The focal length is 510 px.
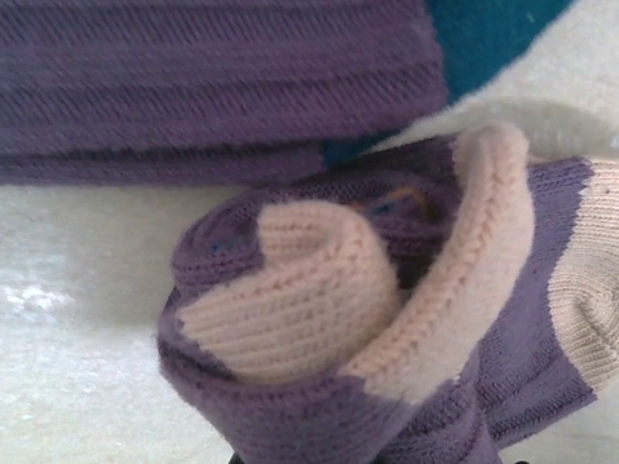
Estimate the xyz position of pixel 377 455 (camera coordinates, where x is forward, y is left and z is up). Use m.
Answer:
(0.072, -0.010, -0.033)

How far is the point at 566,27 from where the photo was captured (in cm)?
11.0

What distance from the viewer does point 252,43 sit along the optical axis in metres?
0.08

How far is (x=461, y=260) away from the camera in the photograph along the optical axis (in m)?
0.07

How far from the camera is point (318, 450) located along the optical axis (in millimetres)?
65

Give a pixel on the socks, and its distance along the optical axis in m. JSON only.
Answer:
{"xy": [328, 326], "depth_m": 0.070}

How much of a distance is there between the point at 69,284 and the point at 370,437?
0.230 ft

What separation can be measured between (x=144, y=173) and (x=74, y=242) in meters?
0.02

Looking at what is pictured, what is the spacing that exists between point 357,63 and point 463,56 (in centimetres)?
1.6

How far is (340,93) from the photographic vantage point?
8.3 centimetres

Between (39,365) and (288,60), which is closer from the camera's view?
(288,60)

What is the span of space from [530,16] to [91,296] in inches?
3.79

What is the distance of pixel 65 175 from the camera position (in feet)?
0.29

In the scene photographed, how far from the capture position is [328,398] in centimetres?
6.3

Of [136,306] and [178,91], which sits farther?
[136,306]

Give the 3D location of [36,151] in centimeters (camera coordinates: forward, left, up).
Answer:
(8.3, 4.5, 1.3)

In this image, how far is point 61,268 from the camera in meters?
0.10
